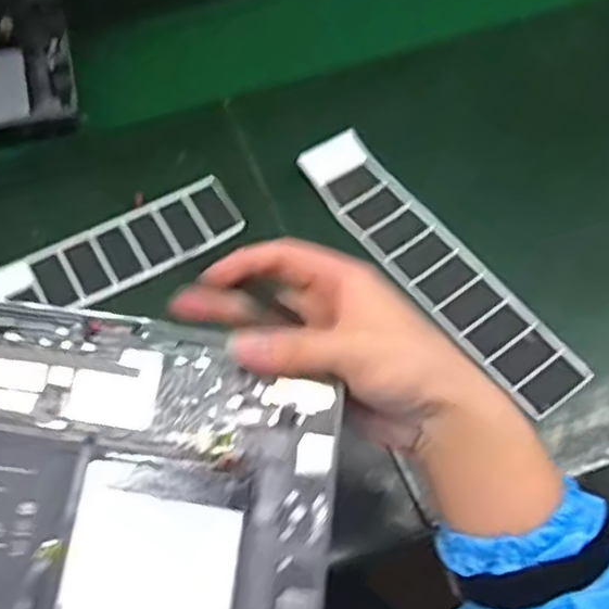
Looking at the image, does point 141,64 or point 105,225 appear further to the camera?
point 141,64

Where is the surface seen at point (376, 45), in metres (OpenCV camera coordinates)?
(0.060, -0.221, 0.694)

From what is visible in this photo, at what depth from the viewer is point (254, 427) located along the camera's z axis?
0.35 metres

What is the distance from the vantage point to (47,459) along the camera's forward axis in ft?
1.11

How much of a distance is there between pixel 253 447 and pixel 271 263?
0.10 meters

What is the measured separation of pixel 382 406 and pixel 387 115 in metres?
0.35

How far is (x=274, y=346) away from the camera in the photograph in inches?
13.86

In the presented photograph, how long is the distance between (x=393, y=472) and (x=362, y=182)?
0.24m

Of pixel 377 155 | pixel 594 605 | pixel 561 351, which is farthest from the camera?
pixel 377 155

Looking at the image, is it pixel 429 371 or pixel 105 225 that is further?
pixel 105 225

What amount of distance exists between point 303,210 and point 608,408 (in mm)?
380

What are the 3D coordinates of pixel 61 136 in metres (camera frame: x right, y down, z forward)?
(-0.199, -0.136, 0.617)

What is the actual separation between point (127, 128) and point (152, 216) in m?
0.08

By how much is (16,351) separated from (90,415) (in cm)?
5.1

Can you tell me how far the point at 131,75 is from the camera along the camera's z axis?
0.67m

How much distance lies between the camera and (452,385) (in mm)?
355

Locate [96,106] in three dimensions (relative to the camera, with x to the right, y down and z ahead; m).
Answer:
(-0.172, -0.161, 0.629)

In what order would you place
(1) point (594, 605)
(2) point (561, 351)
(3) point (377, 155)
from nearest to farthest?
(1) point (594, 605), (2) point (561, 351), (3) point (377, 155)

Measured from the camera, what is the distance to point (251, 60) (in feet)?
2.25

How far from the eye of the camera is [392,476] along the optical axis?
19.19 inches

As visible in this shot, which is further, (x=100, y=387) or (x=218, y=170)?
(x=218, y=170)

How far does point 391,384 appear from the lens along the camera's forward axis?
1.153 ft

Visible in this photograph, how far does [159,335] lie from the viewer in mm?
365
